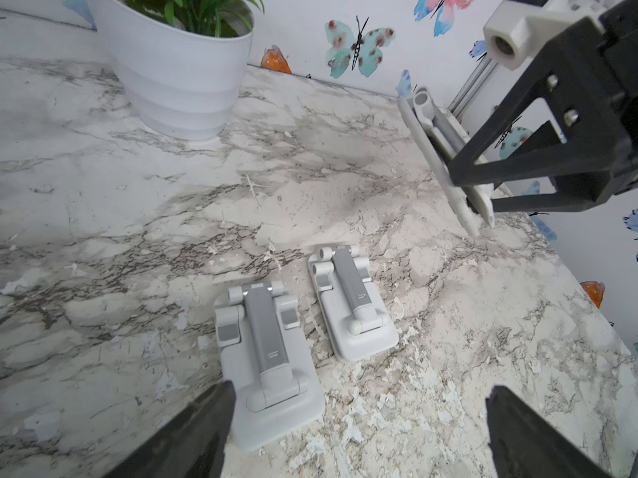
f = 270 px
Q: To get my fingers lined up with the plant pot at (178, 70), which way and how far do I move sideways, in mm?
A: Left: 152 millimeters
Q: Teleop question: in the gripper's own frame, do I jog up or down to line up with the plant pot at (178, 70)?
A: Up
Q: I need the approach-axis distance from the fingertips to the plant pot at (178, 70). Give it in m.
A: 0.204 meters
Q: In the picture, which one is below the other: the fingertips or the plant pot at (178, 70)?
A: The fingertips
